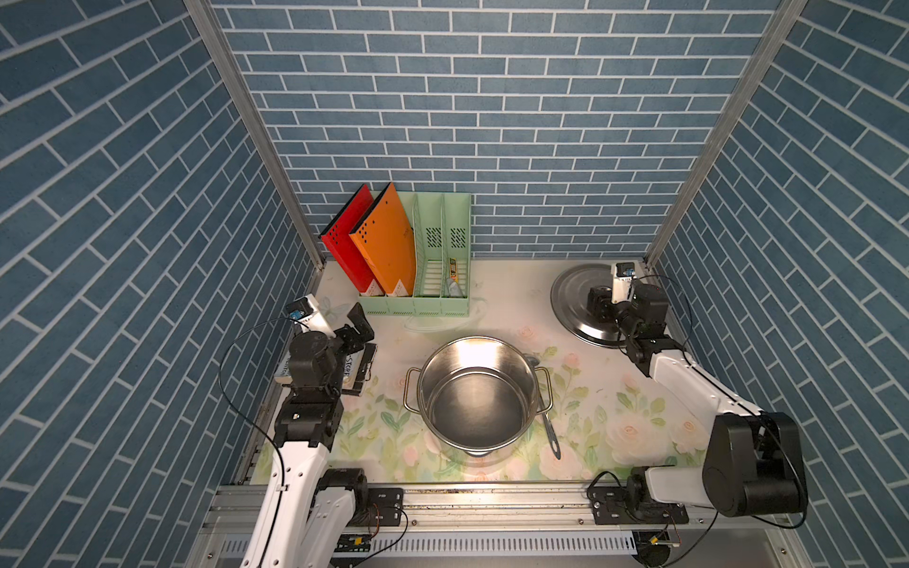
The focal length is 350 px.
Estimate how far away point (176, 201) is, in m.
0.663
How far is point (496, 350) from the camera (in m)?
0.762
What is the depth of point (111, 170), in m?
0.537
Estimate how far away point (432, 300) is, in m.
1.011
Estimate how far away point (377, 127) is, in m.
0.908
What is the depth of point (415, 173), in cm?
100.7
